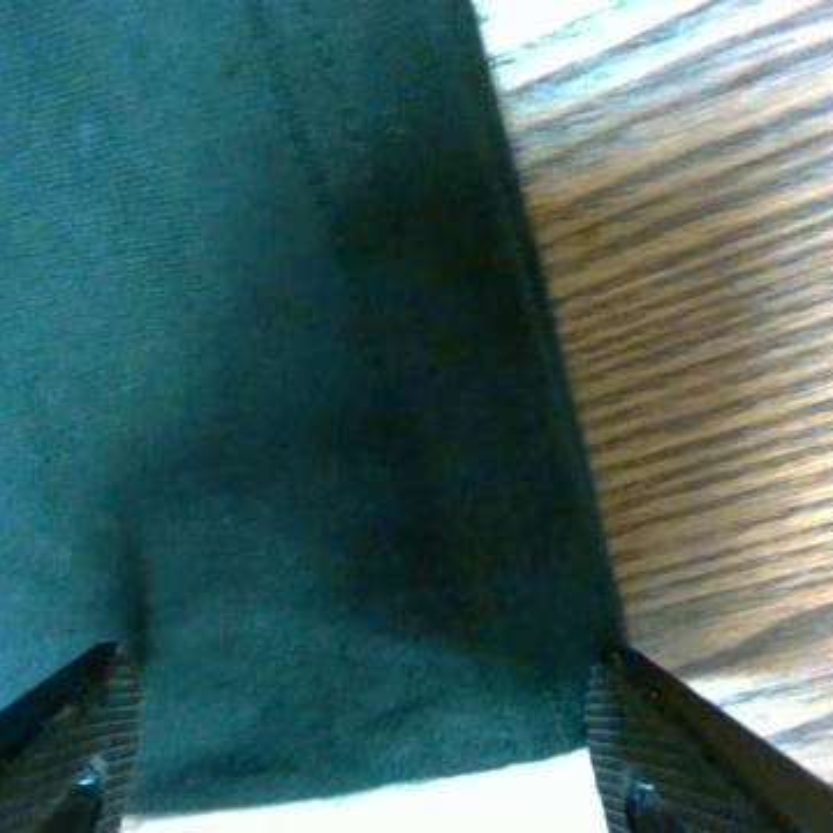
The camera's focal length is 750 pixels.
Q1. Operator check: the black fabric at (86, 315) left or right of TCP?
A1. left

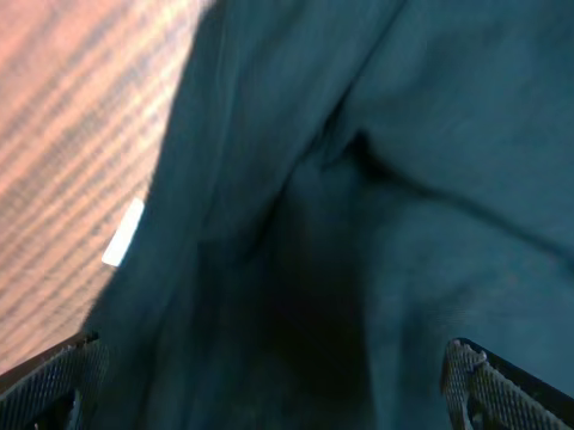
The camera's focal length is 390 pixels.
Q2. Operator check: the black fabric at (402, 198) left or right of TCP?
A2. right

